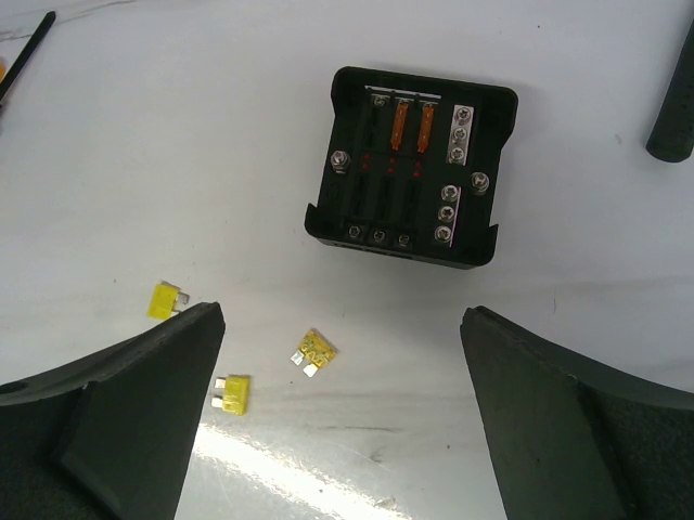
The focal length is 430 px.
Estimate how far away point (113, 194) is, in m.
0.25
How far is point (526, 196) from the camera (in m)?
0.22
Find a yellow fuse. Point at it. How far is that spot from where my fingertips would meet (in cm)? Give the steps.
Where the fingertips would meet: at (333, 314), depth ≈ 14.9 cm
Yellow fuse: at (232, 401), depth ≈ 22.7 cm
Forward = object depth − fingertip depth = 22.7 − 14.9 = 7.8 cm
Right of the fingertips ≈ -5.7 cm
Down from the fingertips ≈ 5.6 cm
Straight-line distance = √(forward² + right² + down²) = √(7.8² + (-5.7)² + 5.6²) = 11.2 cm
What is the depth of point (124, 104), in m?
0.25
